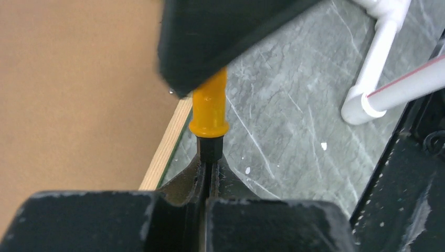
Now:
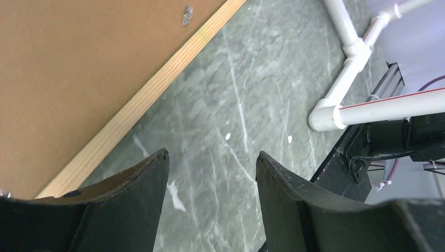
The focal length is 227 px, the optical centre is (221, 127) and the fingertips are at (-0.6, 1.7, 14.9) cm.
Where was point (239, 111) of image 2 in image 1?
[253, 141]
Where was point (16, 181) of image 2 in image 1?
out of view
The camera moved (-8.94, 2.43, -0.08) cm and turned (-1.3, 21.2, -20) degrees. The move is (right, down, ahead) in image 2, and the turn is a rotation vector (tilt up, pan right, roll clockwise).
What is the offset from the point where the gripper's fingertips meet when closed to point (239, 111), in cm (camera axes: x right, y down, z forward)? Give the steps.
In image 1: (253, 141)
Lens distortion: small
Without the rotation = (253, 141) rotated by (1.3, -21.2, 20) degrees = (164, 132)
Disparity in x = 164 − 239 = -75 px
Pixels from centre = 164 − 221 = -57 px
Depth = (focal length × move right − pixels from centre × move ahead) ÷ disparity = (227 × (-8.94) − (-57) × (-0.08)) ÷ (-75) = (-2029.38 − 4.56) ÷ (-75) = -2033.94 ÷ (-75) = 27.1 cm
Right of the camera = (x − centre x) × depth ÷ focal length = (239 − 221) × 27.1 ÷ 227 = 2.1 cm
Down from the camera = (y − centre y) × depth ÷ focal length = (111 − 127) × 27.1 ÷ 227 = -1.9 cm
From the fingertips = (right, down, depth) − fingertips = (2.1, -1.9, 27.1) − (-0.6, 1.7, 14.9) = (2.7, -3.6, 12.2) cm
Between the fingers? no
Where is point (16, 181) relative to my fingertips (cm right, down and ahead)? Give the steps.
In image 1: out of view, so can't triangulate
Estimated depth ≈ 14.2 cm
Right of the camera ≈ -13.0 cm
Down from the camera ≈ 3.5 cm
From the fingertips = (right, down, depth) − fingertips = (-13.0, 3.5, 14.2) − (-0.6, 1.7, 14.9) = (-12.4, 1.8, -0.7) cm
Between the fingers? no
